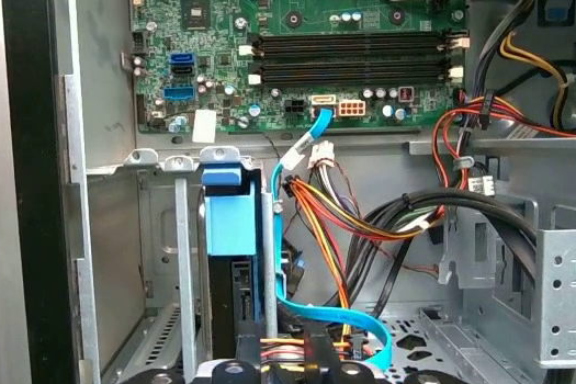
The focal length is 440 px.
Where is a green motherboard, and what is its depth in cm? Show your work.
Position in the image: (267, 24)
Endpoints: (132, 23), (464, 23)
Size in the image = 464 − 132 = 332 px
Physical size ≈ 24.6 cm
Distance = focal length × physical size / size in the image = 440 × 24.6 / 332 = 32.6 cm
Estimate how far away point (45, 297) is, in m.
0.18
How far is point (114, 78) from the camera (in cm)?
29.4
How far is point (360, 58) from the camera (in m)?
0.32
